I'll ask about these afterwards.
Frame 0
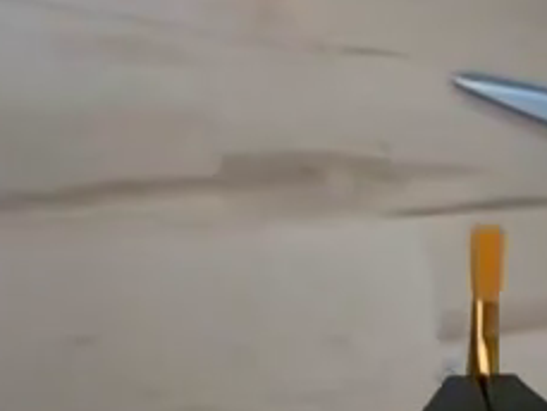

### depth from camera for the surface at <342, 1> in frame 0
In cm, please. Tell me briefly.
Approximately 26.2 centimetres.

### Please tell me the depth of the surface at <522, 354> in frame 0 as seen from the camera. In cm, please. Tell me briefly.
25.5 centimetres from the camera.

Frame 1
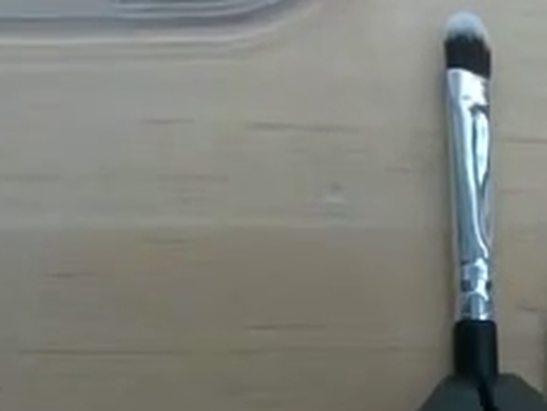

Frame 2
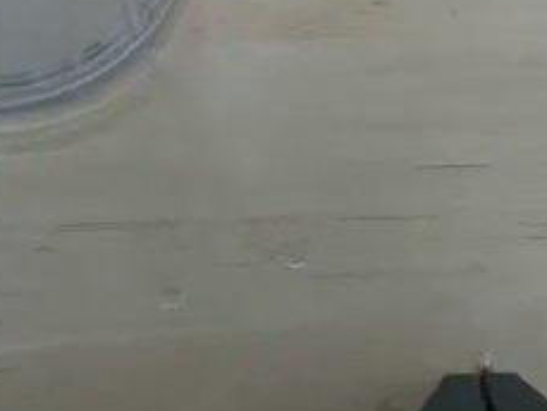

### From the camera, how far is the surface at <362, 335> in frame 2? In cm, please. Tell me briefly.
The camera is 10.6 centimetres from the surface at <362, 335> in frame 2.

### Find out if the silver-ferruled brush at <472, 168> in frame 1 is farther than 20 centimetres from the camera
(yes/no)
no

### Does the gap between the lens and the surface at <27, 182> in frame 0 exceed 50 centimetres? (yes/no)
no

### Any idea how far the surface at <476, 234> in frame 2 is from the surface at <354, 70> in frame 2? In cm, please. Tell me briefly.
Roughly 3.0 centimetres.

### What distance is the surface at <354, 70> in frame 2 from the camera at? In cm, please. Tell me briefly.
11.6 centimetres.

